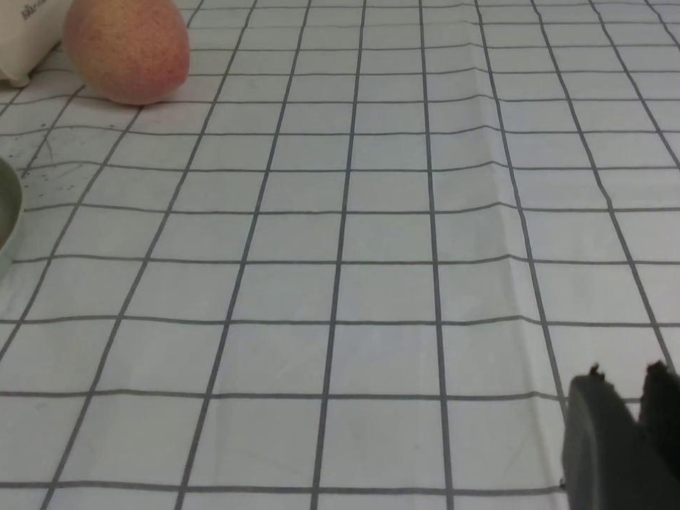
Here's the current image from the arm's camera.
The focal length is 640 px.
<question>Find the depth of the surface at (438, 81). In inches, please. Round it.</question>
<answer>17 in</answer>
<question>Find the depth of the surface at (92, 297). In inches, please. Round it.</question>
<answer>12 in</answer>
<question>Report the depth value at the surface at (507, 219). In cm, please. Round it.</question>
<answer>33 cm</answer>
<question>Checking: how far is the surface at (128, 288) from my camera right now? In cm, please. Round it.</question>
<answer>31 cm</answer>
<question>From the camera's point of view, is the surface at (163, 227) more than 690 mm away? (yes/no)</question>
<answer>No</answer>
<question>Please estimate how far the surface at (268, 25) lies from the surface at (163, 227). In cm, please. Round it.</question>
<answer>25 cm</answer>
